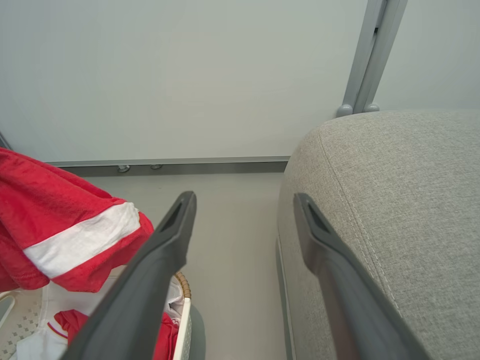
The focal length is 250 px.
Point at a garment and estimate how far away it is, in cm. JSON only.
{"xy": [32, 228], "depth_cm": 22.3}
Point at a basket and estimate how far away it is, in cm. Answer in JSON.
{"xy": [17, 326], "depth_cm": 36.6}
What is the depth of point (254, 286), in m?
0.51
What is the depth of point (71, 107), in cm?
61.6
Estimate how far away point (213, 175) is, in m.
0.78
